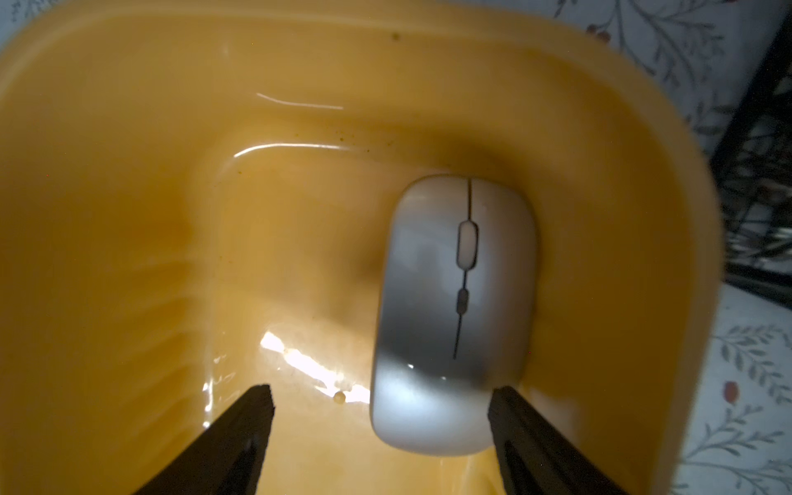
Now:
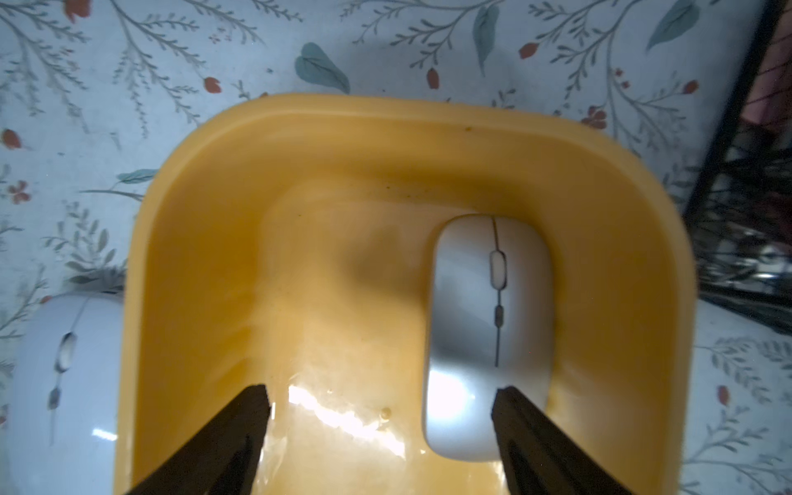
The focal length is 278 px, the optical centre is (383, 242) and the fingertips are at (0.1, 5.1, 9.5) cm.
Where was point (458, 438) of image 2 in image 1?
[407, 430]
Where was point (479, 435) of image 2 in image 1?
[430, 429]
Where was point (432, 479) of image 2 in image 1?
[387, 466]
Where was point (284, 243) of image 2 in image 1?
[223, 207]
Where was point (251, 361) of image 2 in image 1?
[188, 337]
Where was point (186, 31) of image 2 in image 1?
out of view
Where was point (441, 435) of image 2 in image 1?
[389, 427]
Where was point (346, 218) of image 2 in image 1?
[294, 176]
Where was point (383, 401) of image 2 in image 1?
[335, 385]
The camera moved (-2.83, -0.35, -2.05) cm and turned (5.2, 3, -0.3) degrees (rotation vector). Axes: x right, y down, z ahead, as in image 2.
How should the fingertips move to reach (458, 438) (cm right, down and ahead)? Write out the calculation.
Match in image 1: (407, 430)
Lens distortion: small
With the camera's turn undone = (407, 430) rotated by (-5.2, -3, 0.3) degrees = (392, 469)
Shift in x = 392 − 458 = -66 px
Pixels from centre = 392 − 383 = 9 px
Depth = (focal length × move right − pixels from centre × move ahead) / shift = (278 × (-2.83) − 9 × (-2.05)) / (-66) = (-786.74 − (-18.45)) / (-66) = -768.29 / (-66) = 11.6 cm
Right of the camera ≈ 3.1 cm
Down from the camera ≈ 7.6 cm
Offset = (right, down, depth) − fingertips = (3.1, 7.6, 11.6) − (0.1, 5.1, 9.5) = (3.0, 2.5, 2.1) cm
If I closed now, would that point be between the fingertips? no
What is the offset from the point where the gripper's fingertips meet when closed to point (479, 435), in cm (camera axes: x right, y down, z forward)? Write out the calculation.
Match in image 1: (430, 429)
Lens distortion: small
With the camera's turn undone = (430, 429) rotated by (-5.2, -3, 0.3) degrees = (417, 467)
Shift in x = 417 − 479 = -62 px
Pixels from centre = 417 − 383 = 34 px
Depth = (focal length × move right − pixels from centre × move ahead) / shift = (278 × (-2.83) − 34 × (-2.05)) / (-62) = (-786.74 − (-69.7)) / (-62) = -717.04 / (-62) = 11.6 cm
Right of the camera ≈ 4.0 cm
Down from the camera ≈ 7.5 cm
Offset = (right, down, depth) − fingertips = (4.0, 7.5, 11.6) − (0.1, 5.1, 9.5) = (3.9, 2.4, 2.1) cm
If I closed now, would that point be between the fingertips? no
